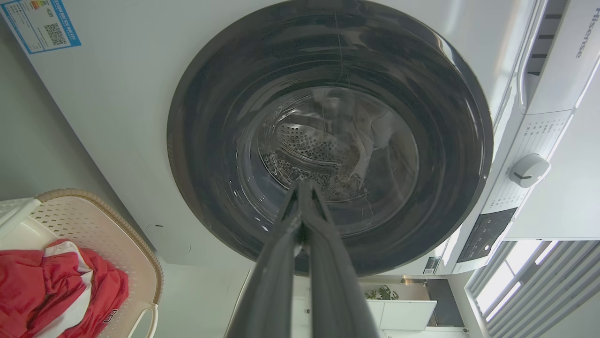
What's the distance between the spot at (212, 113) and the spot at (488, 220)? Report lengths in millimetres. Just the number.
=> 469
Determine the distance from the spot at (74, 59) to the spot at (213, 138). Report lengths in millimetres. Just the number.
=> 234
What distance is the spot at (212, 113) from the camera at? Report lengths in millimetres. Just the number.
=> 311
From the spot at (487, 209), how far is the spot at (428, 186)? Report lengths in millimetres. Just the number.
=> 115
